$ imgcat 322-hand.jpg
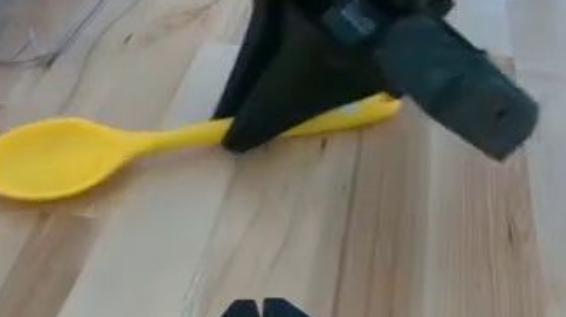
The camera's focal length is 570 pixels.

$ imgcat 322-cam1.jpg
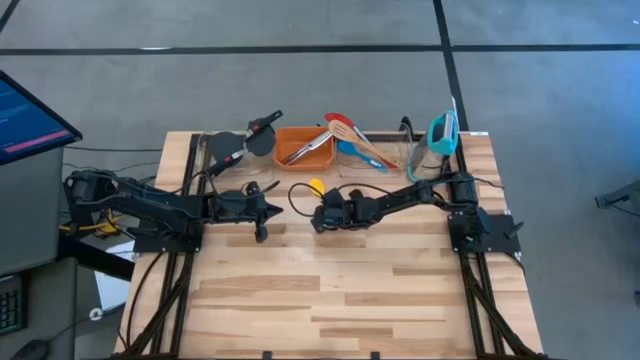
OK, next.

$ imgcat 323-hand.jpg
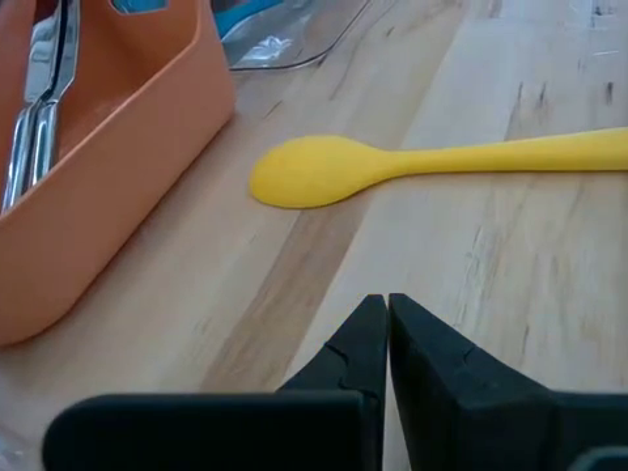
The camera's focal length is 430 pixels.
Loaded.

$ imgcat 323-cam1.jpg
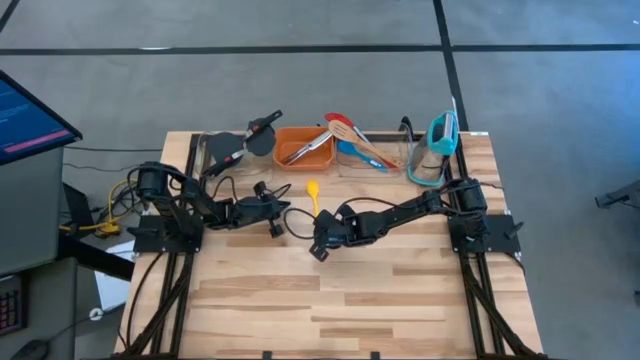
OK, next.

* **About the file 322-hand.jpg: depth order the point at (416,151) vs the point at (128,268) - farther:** The point at (416,151)
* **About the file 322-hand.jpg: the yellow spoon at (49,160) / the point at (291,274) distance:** 12 cm
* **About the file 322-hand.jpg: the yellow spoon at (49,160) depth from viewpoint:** 25 cm
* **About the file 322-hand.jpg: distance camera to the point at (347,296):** 22 cm
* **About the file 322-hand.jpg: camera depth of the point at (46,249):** 22 cm
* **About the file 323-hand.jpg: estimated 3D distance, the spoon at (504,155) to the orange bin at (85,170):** 16 cm
